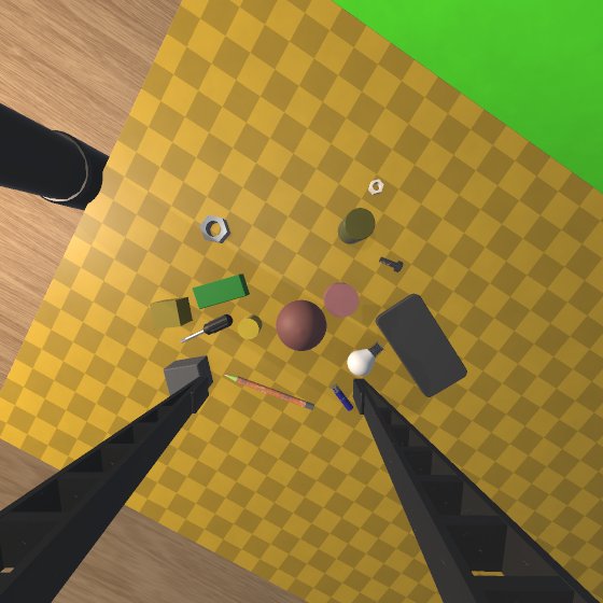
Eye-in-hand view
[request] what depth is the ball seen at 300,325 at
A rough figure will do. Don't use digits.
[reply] twenty-nine centimetres
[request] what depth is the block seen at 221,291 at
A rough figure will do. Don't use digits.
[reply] thirty-three centimetres
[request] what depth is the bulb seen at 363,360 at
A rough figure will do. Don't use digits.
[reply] thirty-three centimetres
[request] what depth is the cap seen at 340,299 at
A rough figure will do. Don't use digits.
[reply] thirty-three centimetres
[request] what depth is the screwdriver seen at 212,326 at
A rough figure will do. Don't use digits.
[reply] thirty-five centimetres
